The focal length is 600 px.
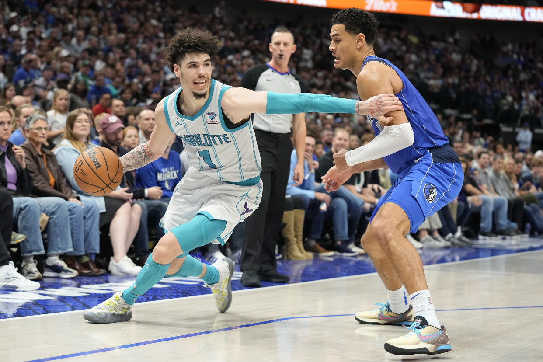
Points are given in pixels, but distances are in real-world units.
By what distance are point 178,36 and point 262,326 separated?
182cm

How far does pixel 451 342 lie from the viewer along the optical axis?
10.9ft

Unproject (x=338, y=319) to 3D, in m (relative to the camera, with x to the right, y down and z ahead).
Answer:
(0.44, 0.91, 3.94)

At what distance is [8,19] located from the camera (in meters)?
12.1

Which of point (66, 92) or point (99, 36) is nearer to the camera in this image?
point (66, 92)

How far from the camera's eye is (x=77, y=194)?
19.5ft

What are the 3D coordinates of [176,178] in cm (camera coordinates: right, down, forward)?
(-105, -3, 669)

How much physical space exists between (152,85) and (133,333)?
8.90 metres

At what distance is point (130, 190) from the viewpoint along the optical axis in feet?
20.3

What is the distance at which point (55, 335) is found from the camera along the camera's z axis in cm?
331

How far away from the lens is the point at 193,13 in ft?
60.3

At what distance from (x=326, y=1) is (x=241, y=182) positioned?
56.0ft

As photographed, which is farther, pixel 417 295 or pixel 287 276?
pixel 287 276

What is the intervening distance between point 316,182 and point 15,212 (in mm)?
4081

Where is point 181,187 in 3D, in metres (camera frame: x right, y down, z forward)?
(-0.58, 0.04, 3.87)

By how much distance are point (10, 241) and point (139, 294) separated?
6.35 feet

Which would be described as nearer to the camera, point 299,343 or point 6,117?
point 299,343

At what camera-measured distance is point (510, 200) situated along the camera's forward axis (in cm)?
1134

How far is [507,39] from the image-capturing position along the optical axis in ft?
87.8

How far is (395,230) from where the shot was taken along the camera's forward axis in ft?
10.4

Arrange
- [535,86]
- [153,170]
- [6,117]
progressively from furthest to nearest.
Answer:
[535,86]
[153,170]
[6,117]

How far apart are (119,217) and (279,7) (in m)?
18.4

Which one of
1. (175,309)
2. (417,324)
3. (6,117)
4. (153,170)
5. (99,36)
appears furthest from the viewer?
(99,36)
